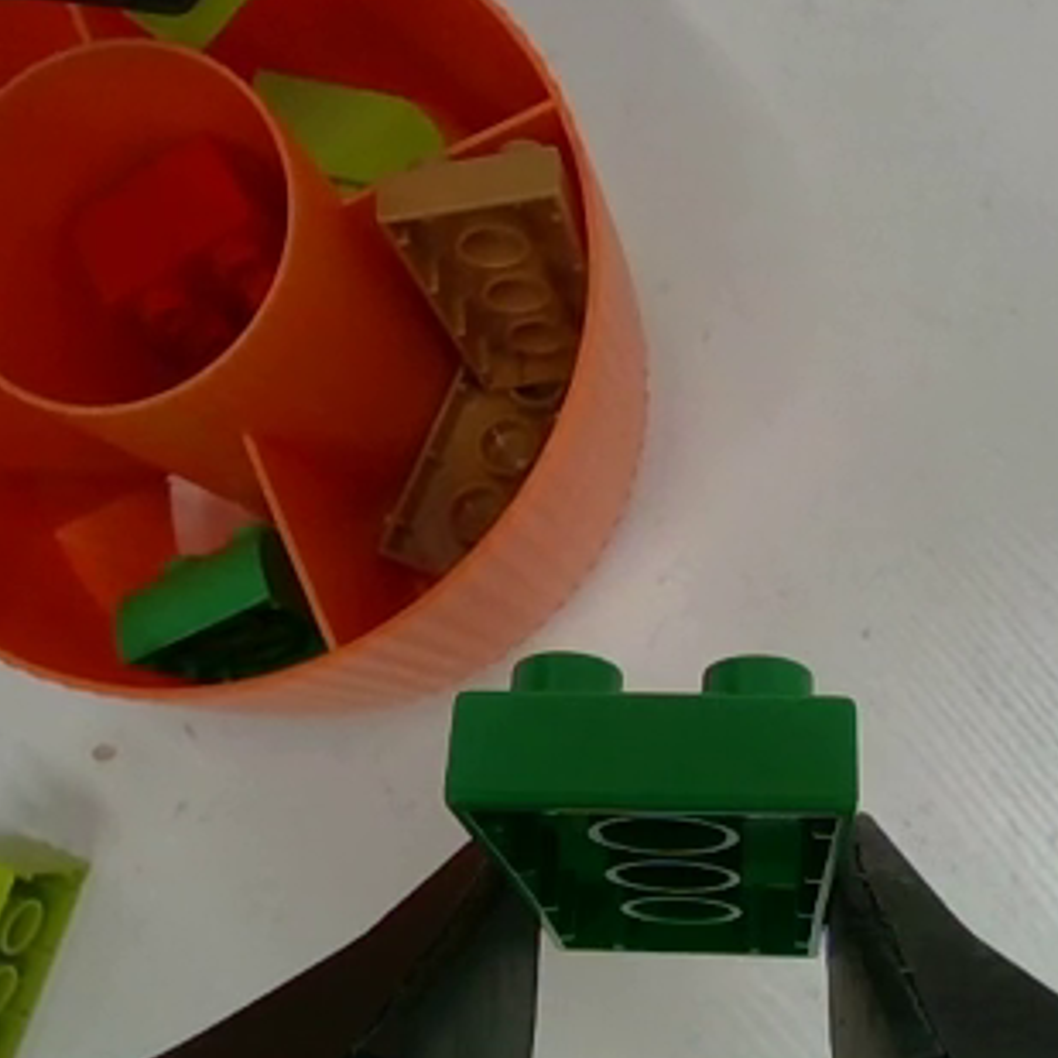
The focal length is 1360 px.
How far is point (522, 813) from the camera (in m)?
0.109
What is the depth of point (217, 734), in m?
0.328
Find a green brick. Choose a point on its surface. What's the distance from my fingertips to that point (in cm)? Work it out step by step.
Where the fingertips would meet: at (685, 849), depth ≈ 14.9 cm
Green brick: at (652, 867), depth ≈ 13.7 cm
Ahead = object depth - fingertip depth = 13.7 - 14.9 = -1.2 cm
Right of the fingertips ≈ -0.3 cm
Down from the fingertips ≈ 0.0 cm
Straight-line distance = √(ahead² + right² + down²) = √((-1.2)² + (-0.3)² + 0.0²) = 1.2 cm
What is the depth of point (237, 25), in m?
0.274
